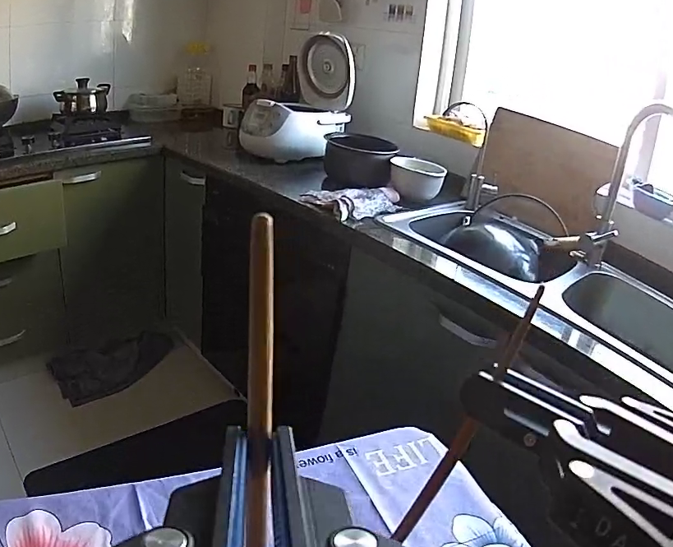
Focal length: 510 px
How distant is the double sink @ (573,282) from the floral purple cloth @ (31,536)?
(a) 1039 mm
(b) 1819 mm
a
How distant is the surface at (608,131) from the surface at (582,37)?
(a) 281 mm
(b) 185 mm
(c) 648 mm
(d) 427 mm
a
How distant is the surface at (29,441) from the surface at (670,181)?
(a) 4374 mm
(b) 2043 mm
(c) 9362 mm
b
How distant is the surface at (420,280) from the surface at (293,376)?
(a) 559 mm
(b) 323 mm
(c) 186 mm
a
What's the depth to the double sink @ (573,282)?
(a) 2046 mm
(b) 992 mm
b
